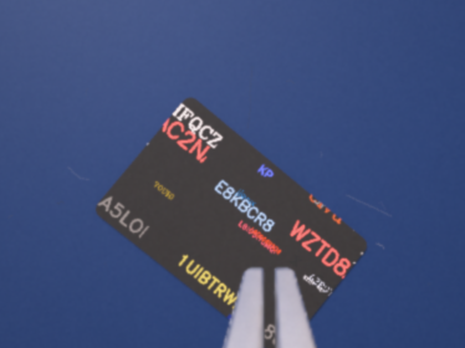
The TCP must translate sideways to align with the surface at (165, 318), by four centimetres left.
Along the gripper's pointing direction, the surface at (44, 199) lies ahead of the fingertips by nine centimetres.
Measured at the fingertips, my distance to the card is eleven centimetres.
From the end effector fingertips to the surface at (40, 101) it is fourteen centimetres.
